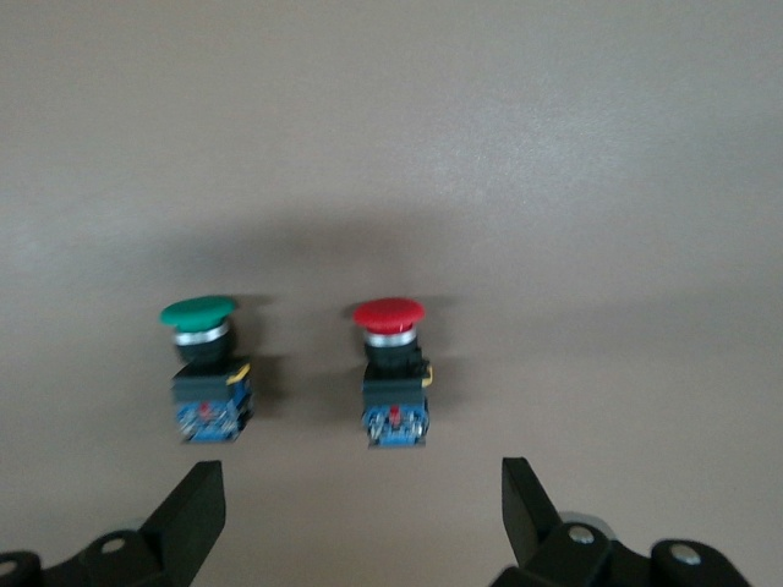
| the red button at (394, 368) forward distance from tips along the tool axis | 9.6 cm |
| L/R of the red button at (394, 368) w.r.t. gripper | Right |
